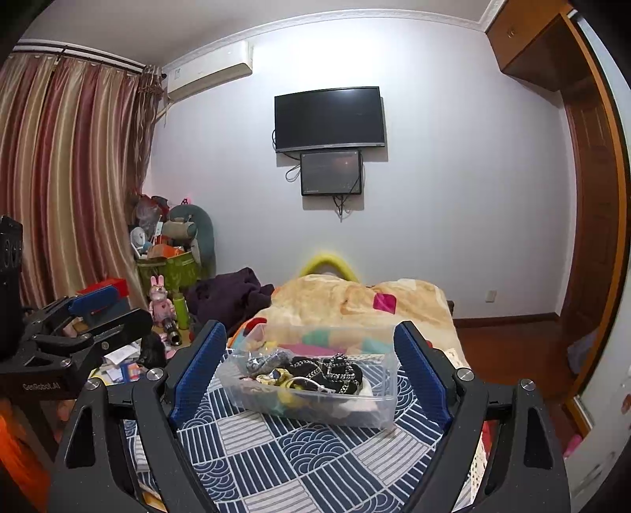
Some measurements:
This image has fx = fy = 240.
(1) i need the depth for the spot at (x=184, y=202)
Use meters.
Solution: 1.83 m
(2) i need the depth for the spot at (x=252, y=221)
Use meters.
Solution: 1.76 m
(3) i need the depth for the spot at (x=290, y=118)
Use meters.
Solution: 1.44 m
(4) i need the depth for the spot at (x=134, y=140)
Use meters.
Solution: 1.55 m
